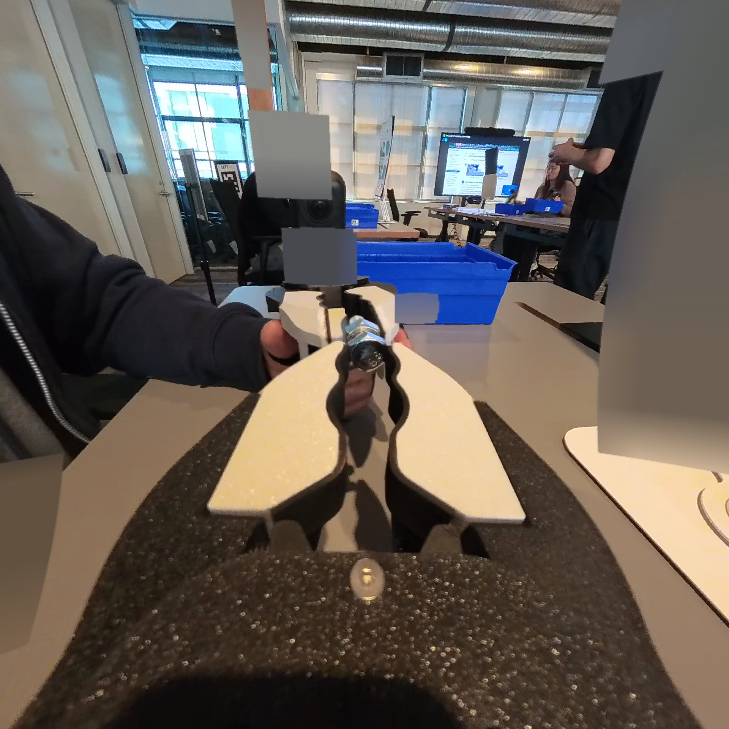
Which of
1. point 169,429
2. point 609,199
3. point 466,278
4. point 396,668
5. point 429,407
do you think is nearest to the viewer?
point 396,668

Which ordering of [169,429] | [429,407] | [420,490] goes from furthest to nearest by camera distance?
[169,429] > [429,407] > [420,490]

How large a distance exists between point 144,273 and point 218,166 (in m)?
2.521

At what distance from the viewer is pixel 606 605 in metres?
0.051

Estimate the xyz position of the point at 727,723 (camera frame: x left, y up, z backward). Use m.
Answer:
(-0.151, -0.149, -0.127)

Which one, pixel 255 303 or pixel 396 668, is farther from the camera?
pixel 255 303

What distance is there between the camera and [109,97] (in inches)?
101.46

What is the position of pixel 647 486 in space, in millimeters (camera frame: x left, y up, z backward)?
(-210, -90, -227)

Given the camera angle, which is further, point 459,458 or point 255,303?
point 255,303

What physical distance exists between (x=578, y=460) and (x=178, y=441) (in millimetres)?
335

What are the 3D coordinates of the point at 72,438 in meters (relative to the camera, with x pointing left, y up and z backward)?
(0.273, -0.069, -0.286)

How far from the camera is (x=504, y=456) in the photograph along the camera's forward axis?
0.077 m

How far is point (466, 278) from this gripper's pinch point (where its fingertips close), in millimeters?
372

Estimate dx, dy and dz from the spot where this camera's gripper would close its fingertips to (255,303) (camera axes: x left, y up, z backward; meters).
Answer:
(0.212, 0.111, -0.448)

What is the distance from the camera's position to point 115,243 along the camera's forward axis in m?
2.576

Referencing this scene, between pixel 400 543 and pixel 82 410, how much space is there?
1.098 feet

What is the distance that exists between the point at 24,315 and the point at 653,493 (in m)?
0.513

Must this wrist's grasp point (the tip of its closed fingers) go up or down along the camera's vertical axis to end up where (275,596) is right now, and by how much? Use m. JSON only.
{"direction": "down", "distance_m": 0.044}

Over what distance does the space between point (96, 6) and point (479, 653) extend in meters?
4.425

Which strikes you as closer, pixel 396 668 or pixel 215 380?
pixel 396 668

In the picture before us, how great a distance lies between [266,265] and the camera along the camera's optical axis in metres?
1.927

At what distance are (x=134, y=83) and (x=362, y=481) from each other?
176.74 inches

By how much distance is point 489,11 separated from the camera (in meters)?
3.559

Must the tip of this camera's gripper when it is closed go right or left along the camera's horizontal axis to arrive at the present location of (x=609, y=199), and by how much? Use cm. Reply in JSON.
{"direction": "right", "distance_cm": 106.0}

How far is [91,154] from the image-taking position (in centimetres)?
229.2

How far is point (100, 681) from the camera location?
0.039m

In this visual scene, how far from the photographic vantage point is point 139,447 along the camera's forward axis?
25.8 cm
